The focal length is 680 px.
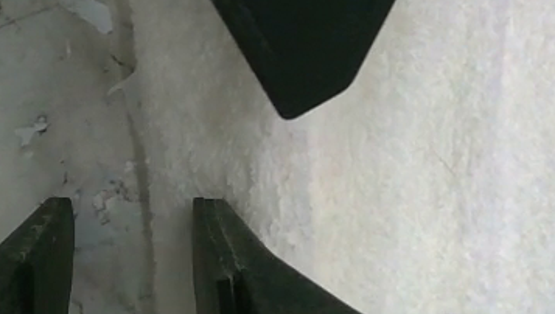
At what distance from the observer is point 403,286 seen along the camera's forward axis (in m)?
0.18

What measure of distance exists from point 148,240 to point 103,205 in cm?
1.4

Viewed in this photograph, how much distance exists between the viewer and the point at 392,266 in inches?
7.17

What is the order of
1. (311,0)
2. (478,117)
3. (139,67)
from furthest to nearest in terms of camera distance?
(478,117), (139,67), (311,0)

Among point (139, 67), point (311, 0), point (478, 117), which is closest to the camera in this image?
point (311, 0)

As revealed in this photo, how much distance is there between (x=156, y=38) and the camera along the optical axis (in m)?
0.16

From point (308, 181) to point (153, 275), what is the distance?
4.6 cm

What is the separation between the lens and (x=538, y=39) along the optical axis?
0.18 m

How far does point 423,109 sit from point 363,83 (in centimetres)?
1.7

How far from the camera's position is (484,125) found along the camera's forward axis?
18.1cm

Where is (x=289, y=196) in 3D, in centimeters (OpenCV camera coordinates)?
(0.2, 1.0, 17.3)

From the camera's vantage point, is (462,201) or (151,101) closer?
(151,101)

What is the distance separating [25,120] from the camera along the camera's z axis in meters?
0.15

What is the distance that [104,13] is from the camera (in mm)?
155

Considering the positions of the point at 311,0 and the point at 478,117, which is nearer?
the point at 311,0

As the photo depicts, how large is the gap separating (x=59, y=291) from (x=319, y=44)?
0.07 meters

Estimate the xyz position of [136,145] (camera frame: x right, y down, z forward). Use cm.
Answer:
(-3.5, -0.3, 16.2)

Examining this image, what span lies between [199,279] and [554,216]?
0.329ft

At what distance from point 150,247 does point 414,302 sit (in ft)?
0.23

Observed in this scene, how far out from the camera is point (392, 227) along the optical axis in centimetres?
18.0

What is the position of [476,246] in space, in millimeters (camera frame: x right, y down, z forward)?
(50, 23, 187)

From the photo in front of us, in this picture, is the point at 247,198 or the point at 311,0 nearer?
the point at 311,0

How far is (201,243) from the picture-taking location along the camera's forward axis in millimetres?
137
